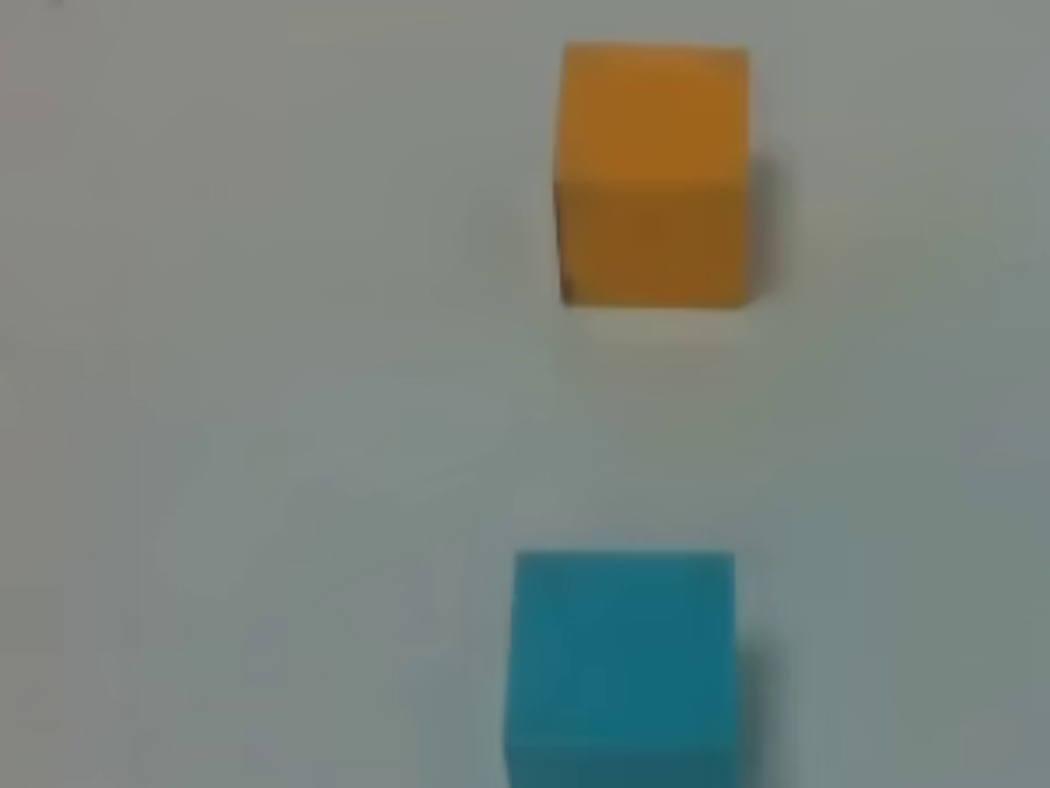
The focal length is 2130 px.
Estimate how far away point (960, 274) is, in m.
0.498
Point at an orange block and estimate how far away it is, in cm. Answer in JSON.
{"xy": [652, 124], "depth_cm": 46.1}
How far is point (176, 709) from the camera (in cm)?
42.0
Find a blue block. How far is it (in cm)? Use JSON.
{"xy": [621, 726], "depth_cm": 37.2}
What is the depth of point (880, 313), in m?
0.489
